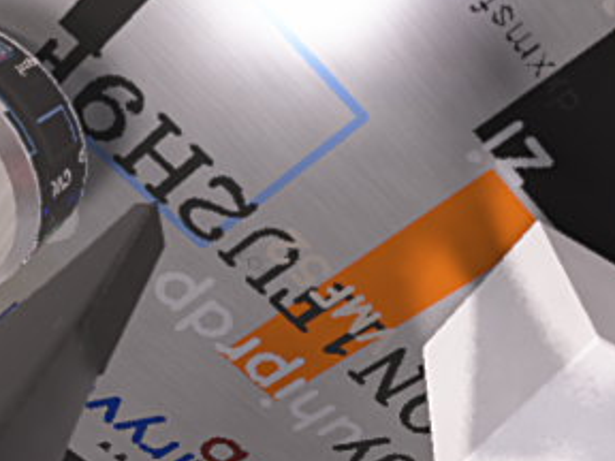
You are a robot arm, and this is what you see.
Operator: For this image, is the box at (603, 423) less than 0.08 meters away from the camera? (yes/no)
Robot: No
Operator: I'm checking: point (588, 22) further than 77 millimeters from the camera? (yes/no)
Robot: Yes
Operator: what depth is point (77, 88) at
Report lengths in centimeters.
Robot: Around 16.9 centimeters
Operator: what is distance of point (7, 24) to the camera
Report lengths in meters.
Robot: Around 0.160 meters
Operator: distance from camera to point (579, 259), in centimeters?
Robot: Around 16.7 centimeters
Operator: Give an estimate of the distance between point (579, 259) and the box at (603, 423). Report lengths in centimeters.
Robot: Around 4.6 centimeters
